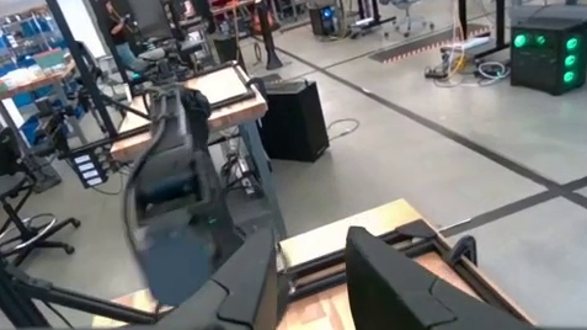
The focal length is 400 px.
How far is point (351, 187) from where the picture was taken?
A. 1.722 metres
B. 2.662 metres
B

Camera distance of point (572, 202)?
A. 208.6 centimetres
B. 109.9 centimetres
A

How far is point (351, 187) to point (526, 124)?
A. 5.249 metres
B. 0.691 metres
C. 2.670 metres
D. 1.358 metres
D

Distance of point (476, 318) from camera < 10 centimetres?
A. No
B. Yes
B

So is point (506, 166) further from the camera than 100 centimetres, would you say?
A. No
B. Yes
B

